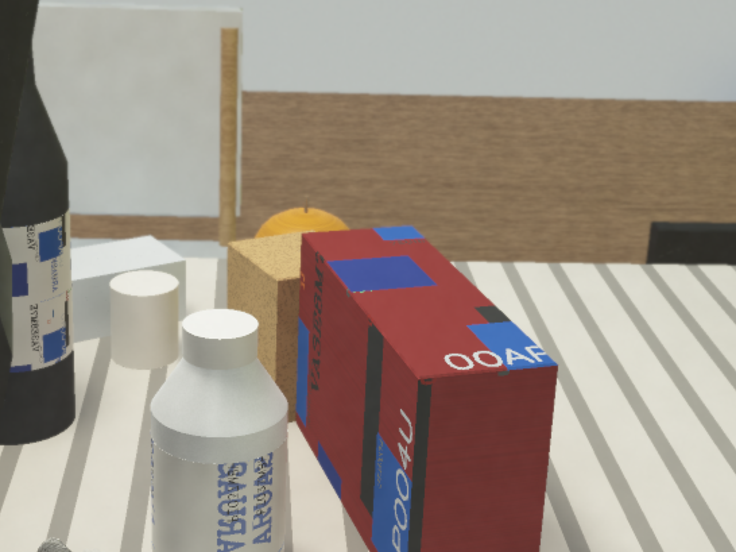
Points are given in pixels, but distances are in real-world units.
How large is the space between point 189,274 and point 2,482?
0.936ft

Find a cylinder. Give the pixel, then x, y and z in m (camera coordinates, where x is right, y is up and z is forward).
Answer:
(144, 320), at (-0.125, -0.025, 0.740)

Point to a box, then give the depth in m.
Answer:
(423,415), 0.517 m

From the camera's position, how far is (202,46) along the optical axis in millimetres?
2063

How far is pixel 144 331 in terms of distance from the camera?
74.2 centimetres

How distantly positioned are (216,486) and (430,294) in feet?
0.440

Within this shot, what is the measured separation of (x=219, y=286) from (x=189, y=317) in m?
0.346

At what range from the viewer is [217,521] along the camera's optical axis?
0.525m

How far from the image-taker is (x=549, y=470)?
666mm

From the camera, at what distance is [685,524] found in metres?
0.625

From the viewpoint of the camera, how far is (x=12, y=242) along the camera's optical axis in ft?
2.050

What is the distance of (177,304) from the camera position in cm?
75.4

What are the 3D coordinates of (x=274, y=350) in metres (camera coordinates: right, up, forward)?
(-0.048, -0.038, 0.680)

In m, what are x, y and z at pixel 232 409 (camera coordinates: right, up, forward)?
(-0.053, -0.052, 0.515)

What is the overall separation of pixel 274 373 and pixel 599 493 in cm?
17.3

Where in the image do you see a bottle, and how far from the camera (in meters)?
(219, 471), 0.517 meters

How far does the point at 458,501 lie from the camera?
537mm
